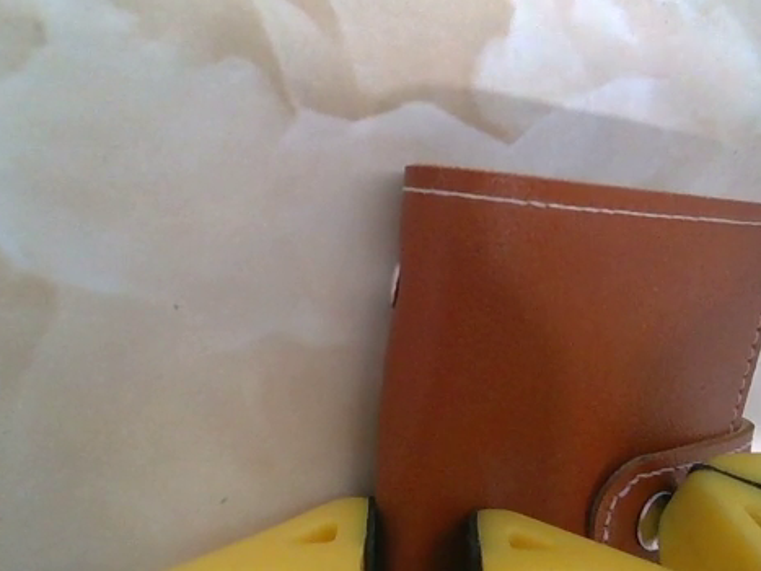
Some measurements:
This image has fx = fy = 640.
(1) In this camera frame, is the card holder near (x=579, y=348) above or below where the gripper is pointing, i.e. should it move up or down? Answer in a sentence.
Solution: The answer is up.
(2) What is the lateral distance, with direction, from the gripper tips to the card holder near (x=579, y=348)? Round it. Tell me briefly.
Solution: Approximately 2 centimetres to the right.
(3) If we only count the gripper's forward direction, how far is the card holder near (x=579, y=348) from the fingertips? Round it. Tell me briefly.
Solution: Around 1 centimetre to go.
